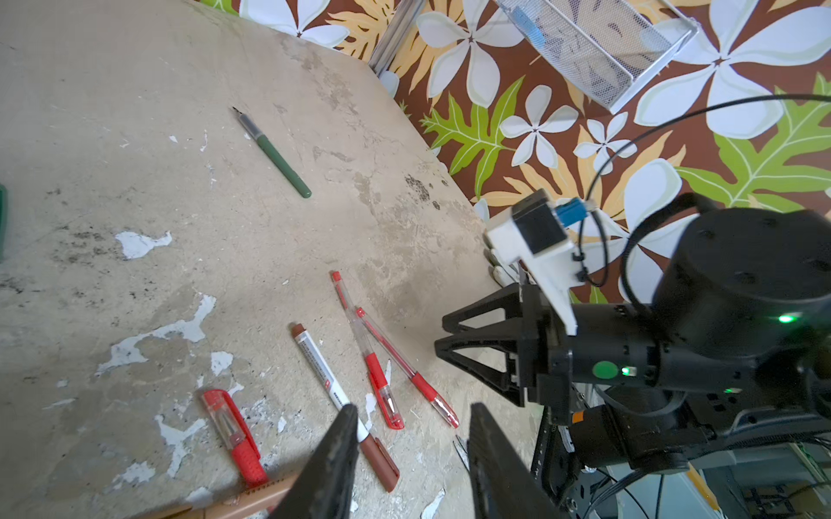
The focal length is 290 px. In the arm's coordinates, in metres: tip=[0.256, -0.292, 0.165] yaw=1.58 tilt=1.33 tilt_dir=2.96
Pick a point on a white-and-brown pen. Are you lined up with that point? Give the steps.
White-and-brown pen: at (324, 377)
Going straight down, the gripper lands at: (273, 487)
Gap right in the image ≈ 0.020 m
Gap up in the image ≈ 0.070 m
Image right, in the arm's axes = (cos(yaw), sin(yaw)) = (cos(1.58), sin(1.58)) = (-0.009, 1.000)
Image up, in the arm's axes = (-sin(yaw), cos(yaw)) = (-1.000, -0.009)
Move = gap right × image right + gap up × image up = 0.020 × (-0.009, 1.000) + 0.070 × (-1.000, -0.009) = (-0.070, 0.019) m
Goal = tip + move = (0.256, -0.292) + (-0.070, 0.019) = (0.186, -0.273) m
Length of the move = √((-0.070)² + 0.019²) = 0.073 m
Lined up (within 0.02 m)? 0.073 ≥ 0.02, so no
